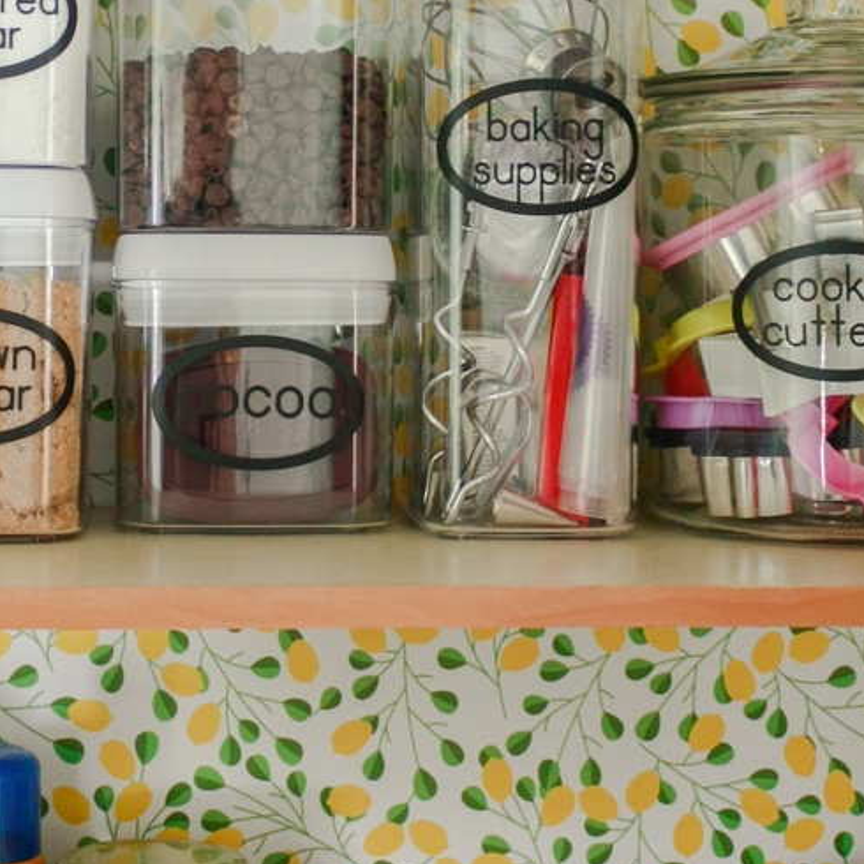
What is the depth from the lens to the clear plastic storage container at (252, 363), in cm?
102.1
